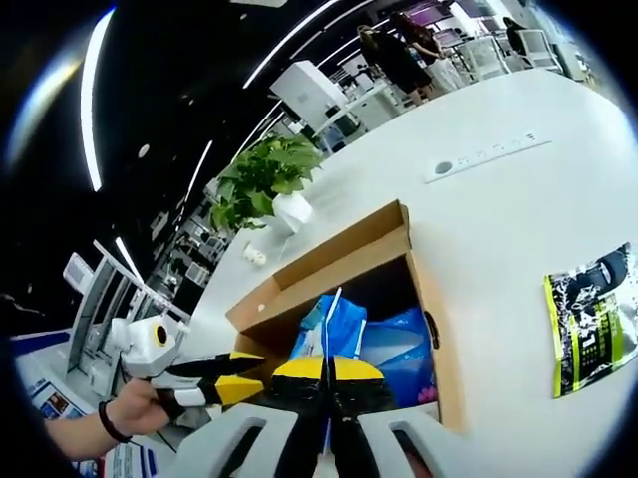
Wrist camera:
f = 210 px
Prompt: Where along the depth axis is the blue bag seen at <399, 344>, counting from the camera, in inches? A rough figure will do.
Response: It's about 6 inches away.

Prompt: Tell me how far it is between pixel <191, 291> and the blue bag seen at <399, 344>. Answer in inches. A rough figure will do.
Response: ~107 inches

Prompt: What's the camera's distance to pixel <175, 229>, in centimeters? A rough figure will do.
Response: 499 centimeters from the camera.

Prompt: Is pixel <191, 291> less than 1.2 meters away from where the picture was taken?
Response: No

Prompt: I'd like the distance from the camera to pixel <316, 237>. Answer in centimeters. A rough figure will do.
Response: That's 54 centimeters.

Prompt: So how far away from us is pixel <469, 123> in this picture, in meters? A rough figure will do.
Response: That's 0.36 meters.

